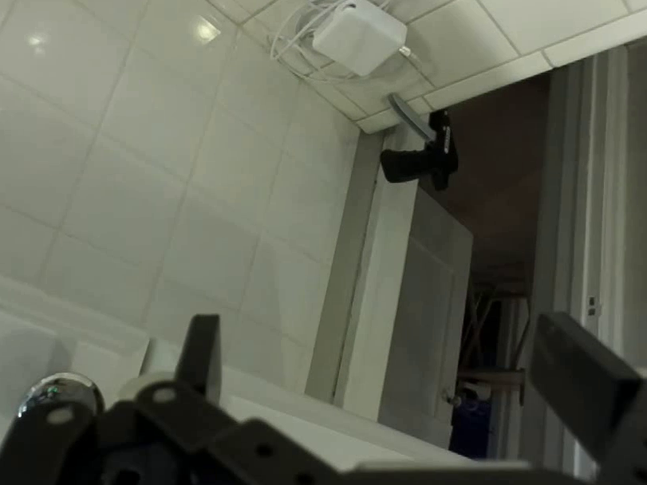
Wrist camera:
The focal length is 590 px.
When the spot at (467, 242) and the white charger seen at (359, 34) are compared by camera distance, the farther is the spot at (467, 242).
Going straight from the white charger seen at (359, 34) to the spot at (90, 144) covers 12 inches.
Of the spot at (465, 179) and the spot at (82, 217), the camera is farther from the spot at (465, 179).
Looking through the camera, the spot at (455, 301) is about 113 inches away.
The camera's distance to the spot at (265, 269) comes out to 28 inches.
